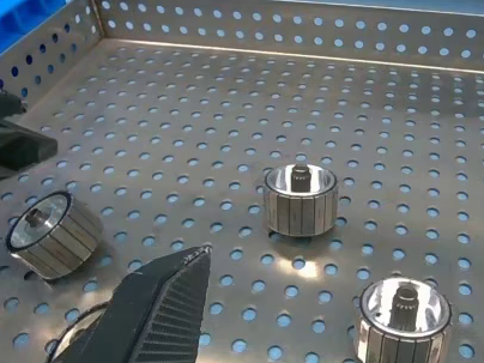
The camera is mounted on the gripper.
Does the ridged silver metal roller at 56,235 have a width larger than 8 centimetres?
A: No
B: Yes
Answer: A
